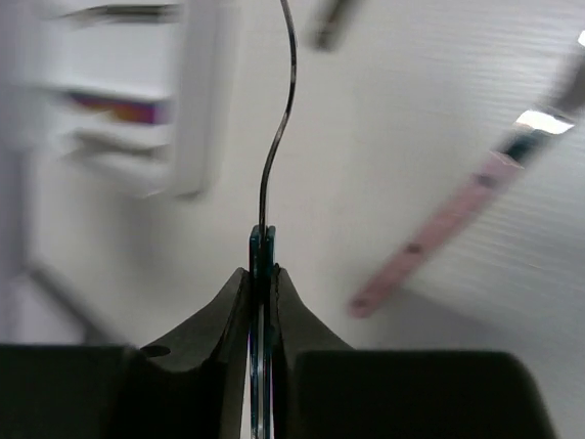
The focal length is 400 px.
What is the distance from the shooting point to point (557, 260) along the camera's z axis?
17.4cm

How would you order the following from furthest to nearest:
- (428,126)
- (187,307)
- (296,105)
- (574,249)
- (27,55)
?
(27,55)
(187,307)
(296,105)
(428,126)
(574,249)

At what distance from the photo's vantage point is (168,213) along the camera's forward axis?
13.58 inches

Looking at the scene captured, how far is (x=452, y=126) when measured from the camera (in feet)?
0.65

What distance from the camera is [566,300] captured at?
0.17 metres

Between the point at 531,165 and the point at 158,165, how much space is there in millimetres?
274

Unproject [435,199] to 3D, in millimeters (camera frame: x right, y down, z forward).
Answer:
(72, -10, 205)

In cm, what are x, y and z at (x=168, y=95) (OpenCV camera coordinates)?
(-9.9, -9.9, 31.9)

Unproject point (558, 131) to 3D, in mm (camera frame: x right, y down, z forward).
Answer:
(111, -37, 171)

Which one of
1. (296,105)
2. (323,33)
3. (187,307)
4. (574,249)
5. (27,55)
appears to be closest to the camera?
(574,249)

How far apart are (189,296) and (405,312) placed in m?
0.19

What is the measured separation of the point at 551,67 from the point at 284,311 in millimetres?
157

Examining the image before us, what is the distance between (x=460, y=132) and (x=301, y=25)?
118 millimetres

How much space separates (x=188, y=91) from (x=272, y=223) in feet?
0.33

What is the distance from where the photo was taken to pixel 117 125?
14.82 inches

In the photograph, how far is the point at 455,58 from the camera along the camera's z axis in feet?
0.63

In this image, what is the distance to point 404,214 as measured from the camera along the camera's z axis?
215 millimetres

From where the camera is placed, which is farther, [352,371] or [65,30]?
[65,30]

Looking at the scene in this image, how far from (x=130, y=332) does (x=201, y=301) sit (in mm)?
131

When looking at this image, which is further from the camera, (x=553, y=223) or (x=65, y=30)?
(x=65, y=30)

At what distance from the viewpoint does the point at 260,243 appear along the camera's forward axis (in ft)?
0.43

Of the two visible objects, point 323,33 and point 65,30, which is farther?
point 65,30

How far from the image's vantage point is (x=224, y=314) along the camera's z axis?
9.6cm
